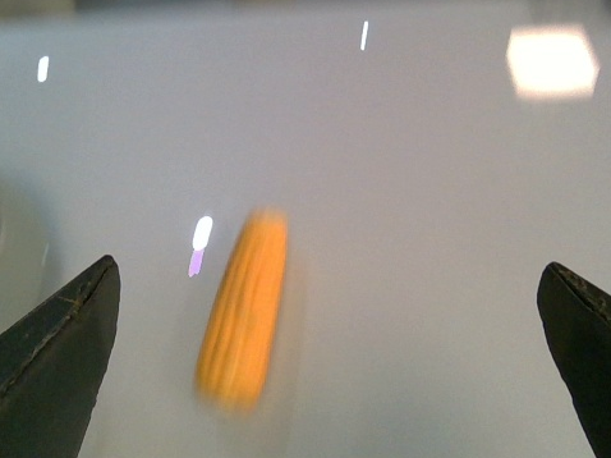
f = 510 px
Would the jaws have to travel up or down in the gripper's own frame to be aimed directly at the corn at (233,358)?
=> Shift down.
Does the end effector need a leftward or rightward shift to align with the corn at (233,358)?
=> Going by the photo, left.
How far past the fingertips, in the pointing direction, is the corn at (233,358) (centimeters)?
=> 15.9 cm more.
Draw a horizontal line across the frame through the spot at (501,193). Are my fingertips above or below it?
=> The fingertips appear below the spot at (501,193) in the frame.
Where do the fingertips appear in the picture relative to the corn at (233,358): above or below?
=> The fingertips appear above the corn at (233,358) in the picture.
